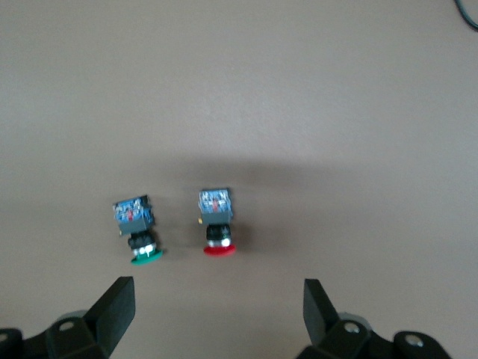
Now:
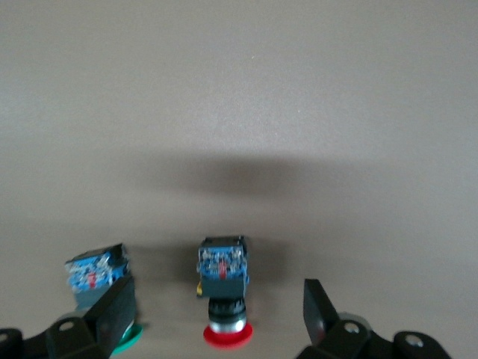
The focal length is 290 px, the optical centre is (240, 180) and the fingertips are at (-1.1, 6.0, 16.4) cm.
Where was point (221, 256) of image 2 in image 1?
[213, 197]
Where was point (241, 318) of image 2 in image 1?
[227, 237]
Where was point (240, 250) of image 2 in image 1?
[226, 193]
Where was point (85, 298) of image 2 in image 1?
[125, 227]
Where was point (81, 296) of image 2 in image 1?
[123, 226]
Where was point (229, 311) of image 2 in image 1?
[219, 232]
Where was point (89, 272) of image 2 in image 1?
[128, 210]
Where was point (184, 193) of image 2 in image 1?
[189, 168]
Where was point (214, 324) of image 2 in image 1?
[210, 241]
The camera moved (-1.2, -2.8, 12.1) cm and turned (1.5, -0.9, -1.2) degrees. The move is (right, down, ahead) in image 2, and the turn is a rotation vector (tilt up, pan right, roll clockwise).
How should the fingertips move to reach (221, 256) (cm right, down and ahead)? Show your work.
Match in image 1: (213, 197)
Lens distortion: small
Corrected for the turn = (213, 197) rotated by (-1.5, 0.9, 1.2) degrees = (217, 204)
Shift in y = 204 - 256 = -52 px
Pixels from centre = 204 - 180 = 24 px
Depth = (focal length × move down - pixels from centre × move ahead) / shift = (290 × (-2.8) - 24 × 12.1) / (-52) = (-812 - 290.4) / (-52) = -1102.4 / (-52) = 21.2 cm
Right of the camera = (x - centre x) × depth / focal length = (221 - 240) × 21.2 / 290 = -1.4 cm
Down from the camera = (y - centre y) × depth / focal length = (256 - 180) × 21.2 / 290 = 5.6 cm
From the fingertips = (right, down, depth) - fingertips = (-1.4, 5.6, 21.2) - (-1.1, 6.0, 16.4) = (-0.3, -0.4, 4.8) cm
If I closed now, would that point be between the fingertips? no
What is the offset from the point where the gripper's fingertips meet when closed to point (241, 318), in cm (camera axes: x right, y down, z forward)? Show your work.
Match in image 1: (227, 237)
Lens distortion: small
Corrected for the turn = (227, 237) rotated by (-1.5, 0.9, 1.2) degrees = (230, 245)
Shift in y = 245 - 318 = -73 px
Pixels from centre = 245 - 180 = 65 px
Depth = (focal length × move down - pixels from centre × move ahead) / shift = (290 × (-2.8) - 65 × 12.1) / (-73) = (-812 - 786.5) / (-73) = -1598.5 / (-73) = 21.9 cm
Right of the camera = (x - centre x) × depth / focal length = (241 - 240) × 21.9 / 290 = 0.1 cm
Down from the camera = (y - centre y) × depth / focal length = (318 - 180) × 21.9 / 290 = 10.4 cm
From the fingertips = (right, down, depth) - fingertips = (0.1, 10.4, 21.9) - (-1.1, 6.0, 16.4) = (1.2, 4.4, 5.5) cm
If I closed now, would that point be between the fingertips? no
